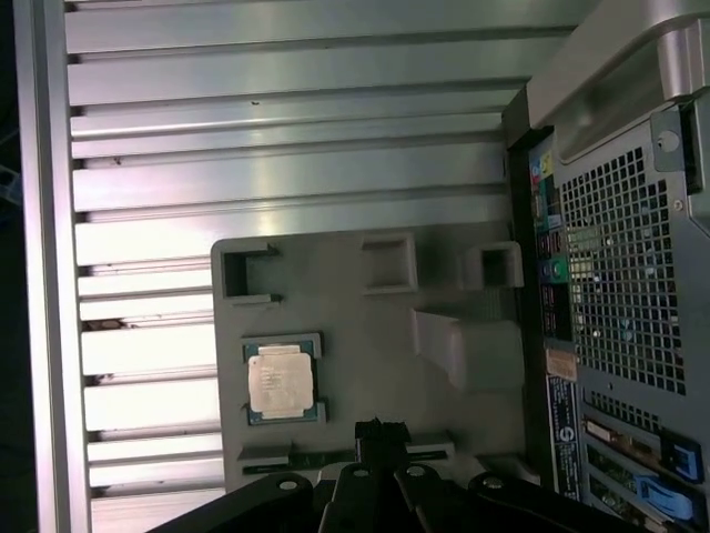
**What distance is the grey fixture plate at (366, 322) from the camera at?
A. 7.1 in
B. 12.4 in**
B. 12.4 in

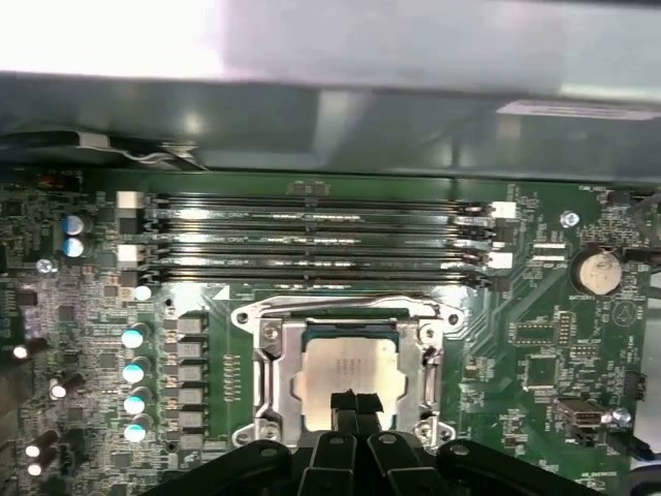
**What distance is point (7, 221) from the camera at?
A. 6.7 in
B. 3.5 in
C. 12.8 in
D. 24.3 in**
A. 6.7 in

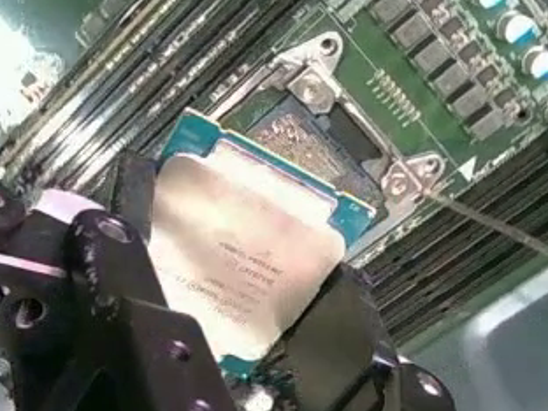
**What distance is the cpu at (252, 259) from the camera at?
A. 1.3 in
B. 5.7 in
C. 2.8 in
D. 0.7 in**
B. 5.7 in

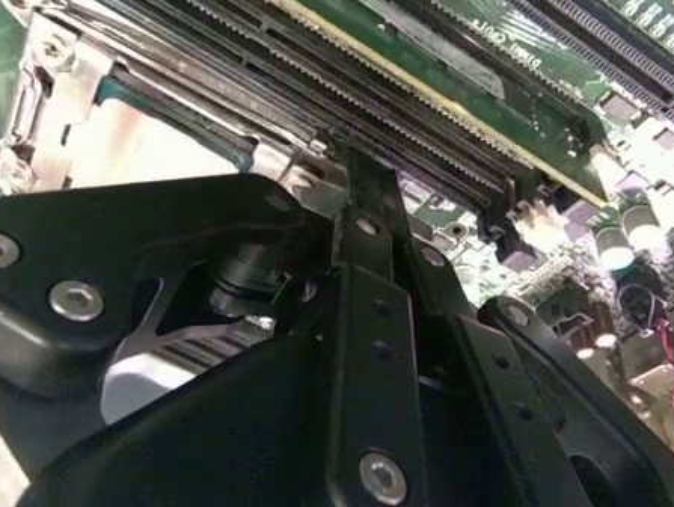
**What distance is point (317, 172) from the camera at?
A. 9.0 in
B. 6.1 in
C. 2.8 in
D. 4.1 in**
B. 6.1 in

